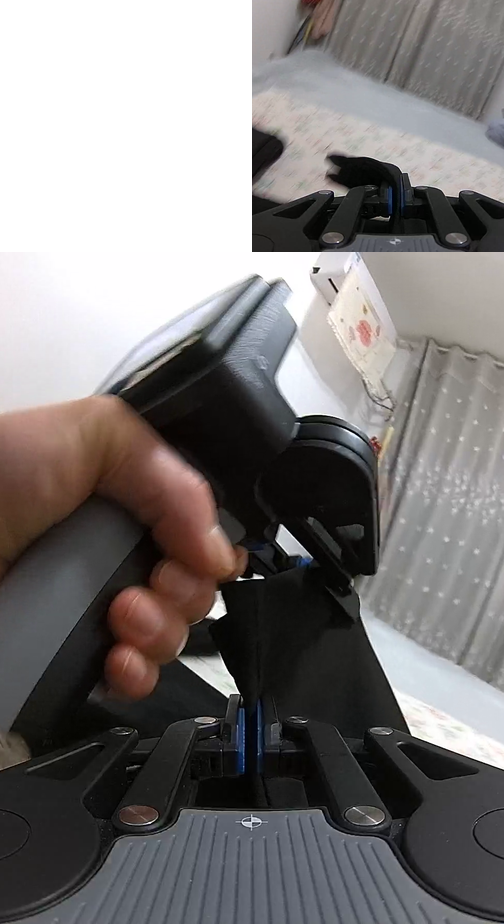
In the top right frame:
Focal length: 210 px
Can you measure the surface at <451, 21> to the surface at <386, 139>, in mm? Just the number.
2087
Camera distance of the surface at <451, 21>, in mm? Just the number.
2049
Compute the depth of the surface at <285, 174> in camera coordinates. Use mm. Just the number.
310
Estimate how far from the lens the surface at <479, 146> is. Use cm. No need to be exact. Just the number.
89
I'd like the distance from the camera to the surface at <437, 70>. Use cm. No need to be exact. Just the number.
227
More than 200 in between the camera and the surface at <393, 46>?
No
